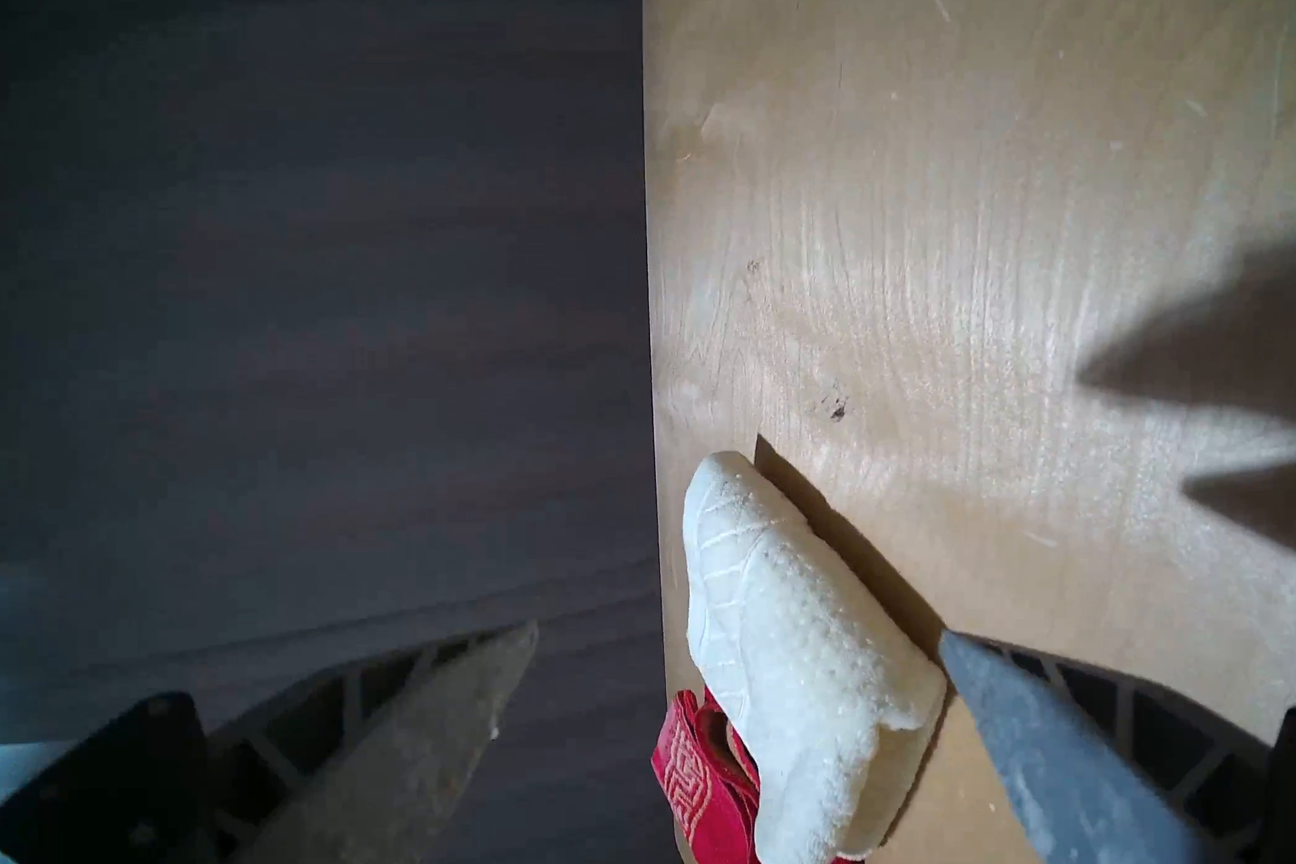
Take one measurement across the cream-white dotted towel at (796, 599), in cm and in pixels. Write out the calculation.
Actual size ~ 20.7 cm
Edge pixels: (753, 467), (876, 845)
Size in pixels = sqrt((876 - 753)**2 + (845 - 467)**2) = 398 px
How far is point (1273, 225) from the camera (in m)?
0.114
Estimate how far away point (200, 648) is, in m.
0.938
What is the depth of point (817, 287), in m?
0.283
